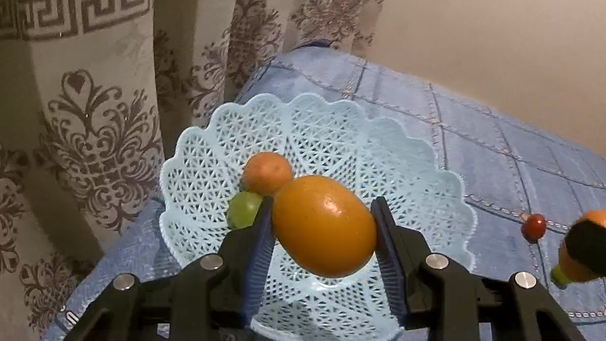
The width across the smooth orange fruit at x=323, y=225 works out to 0.041m.
